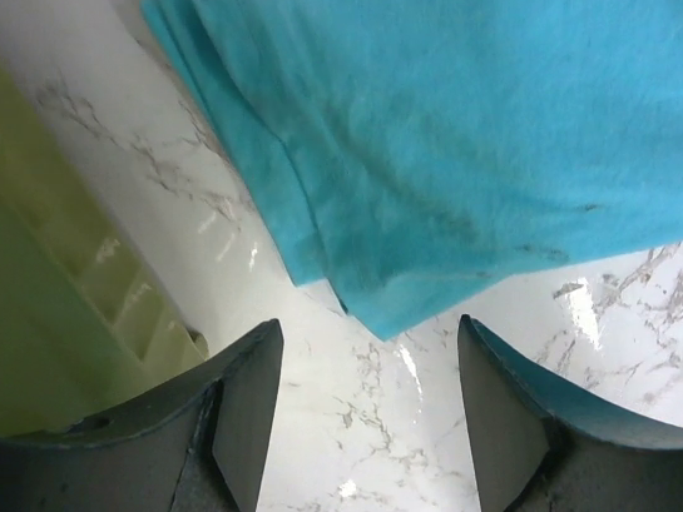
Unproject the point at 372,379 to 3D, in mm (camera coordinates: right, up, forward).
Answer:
(16, -64, 250)

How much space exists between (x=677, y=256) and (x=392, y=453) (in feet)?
0.60

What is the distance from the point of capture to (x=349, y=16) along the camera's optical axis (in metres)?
0.16

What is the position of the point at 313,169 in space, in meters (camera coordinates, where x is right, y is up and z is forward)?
(-0.010, 0.032, 0.184)

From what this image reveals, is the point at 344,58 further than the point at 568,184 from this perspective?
No

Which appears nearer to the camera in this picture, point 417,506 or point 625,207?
point 625,207

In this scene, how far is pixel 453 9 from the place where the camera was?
159 mm

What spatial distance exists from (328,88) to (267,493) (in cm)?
24.1

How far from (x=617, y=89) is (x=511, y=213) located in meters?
0.06

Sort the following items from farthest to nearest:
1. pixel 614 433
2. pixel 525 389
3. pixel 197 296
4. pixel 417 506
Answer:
pixel 417 506
pixel 197 296
pixel 525 389
pixel 614 433

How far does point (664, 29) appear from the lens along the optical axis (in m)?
0.16

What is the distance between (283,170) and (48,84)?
82 mm

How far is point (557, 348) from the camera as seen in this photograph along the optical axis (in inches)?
9.68

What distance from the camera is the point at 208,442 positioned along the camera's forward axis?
3.30 inches

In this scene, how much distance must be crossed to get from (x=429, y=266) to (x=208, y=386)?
0.12m

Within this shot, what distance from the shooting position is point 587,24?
162mm

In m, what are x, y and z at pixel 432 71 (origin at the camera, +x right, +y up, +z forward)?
(0.032, 0.063, 0.168)

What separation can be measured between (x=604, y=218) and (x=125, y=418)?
0.599ft

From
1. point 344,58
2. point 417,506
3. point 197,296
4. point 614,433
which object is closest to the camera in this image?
point 614,433

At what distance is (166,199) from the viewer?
19.3cm

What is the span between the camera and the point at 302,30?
0.506ft

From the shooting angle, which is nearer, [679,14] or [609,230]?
[679,14]

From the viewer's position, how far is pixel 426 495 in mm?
306
